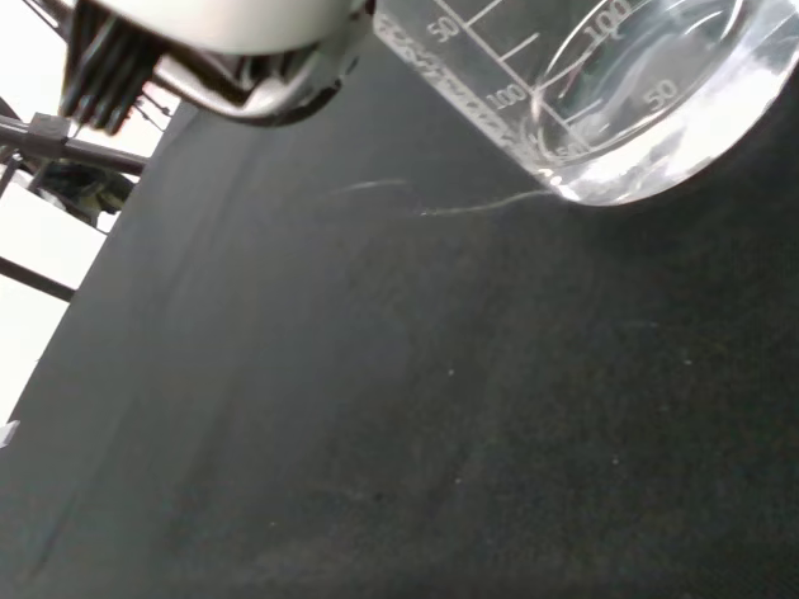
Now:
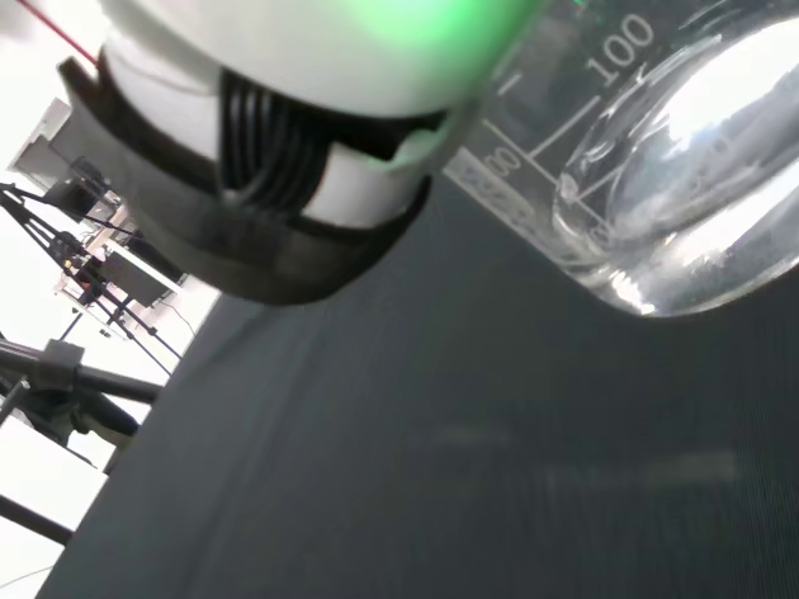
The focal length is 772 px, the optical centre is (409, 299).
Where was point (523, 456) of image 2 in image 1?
[409, 203]
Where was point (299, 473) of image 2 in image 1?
[246, 231]
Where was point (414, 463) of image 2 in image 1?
[330, 216]
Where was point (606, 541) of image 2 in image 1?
[453, 269]
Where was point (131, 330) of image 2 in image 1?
[149, 111]
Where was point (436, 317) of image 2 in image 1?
[367, 78]
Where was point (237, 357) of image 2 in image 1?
[209, 127]
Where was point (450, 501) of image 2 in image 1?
[351, 247]
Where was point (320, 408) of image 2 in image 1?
[267, 171]
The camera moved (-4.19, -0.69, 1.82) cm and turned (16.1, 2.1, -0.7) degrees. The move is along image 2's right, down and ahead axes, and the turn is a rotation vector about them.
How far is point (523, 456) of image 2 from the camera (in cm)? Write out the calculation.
In image 1: (409, 203)
Lens distortion: small
With the camera's turn undone = (409, 203) rotated by (-16.1, -2.1, 0.7) degrees = (380, 421)
Parallax in x = 380 - 523 = -143 px
Pixels from centre = 380 - 409 = -29 px
Depth = (focal length * move right - pixels from centre * move ahead) / parallax = (772 * (-4.19) - (-29) * 1.82) / (-143) = (-3234.68 - (-52.78)) / (-143) = -3181.9 / (-143) = 22.3 cm
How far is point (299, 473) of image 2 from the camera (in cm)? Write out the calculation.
In image 1: (246, 231)
Lens distortion: small
With the camera's turn undone = (246, 231) rotated by (-16.1, -2.1, 0.7) degrees = (213, 448)
Parallax in x = 213 - 299 = -86 px
Pixels from centre = 213 - 409 = -196 px
Depth = (focal length * move right - pixels from centre * move ahead) / parallax = (772 * (-4.19) - (-196) * 1.82) / (-86) = (-3234.68 - (-356.72)) / (-86) = -2877.96 / (-86) = 33.5 cm
